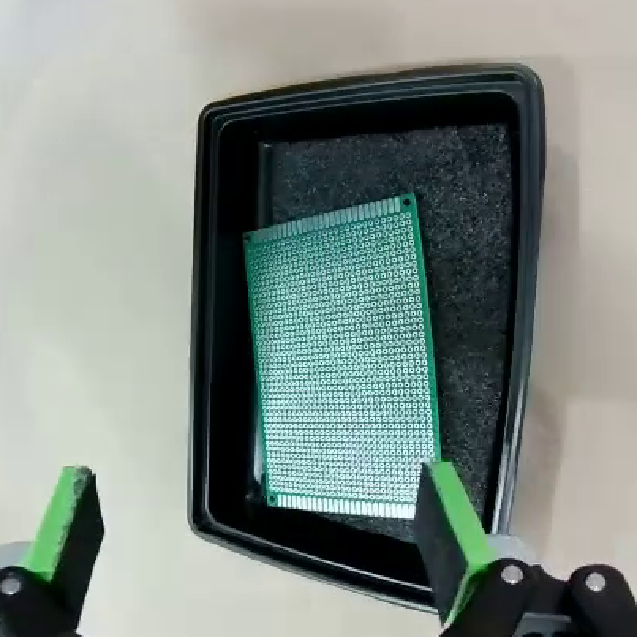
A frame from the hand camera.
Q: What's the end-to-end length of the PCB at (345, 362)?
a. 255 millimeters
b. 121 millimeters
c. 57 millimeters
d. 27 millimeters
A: b. 121 millimeters
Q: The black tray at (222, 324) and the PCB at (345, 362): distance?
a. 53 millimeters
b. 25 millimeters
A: a. 53 millimeters
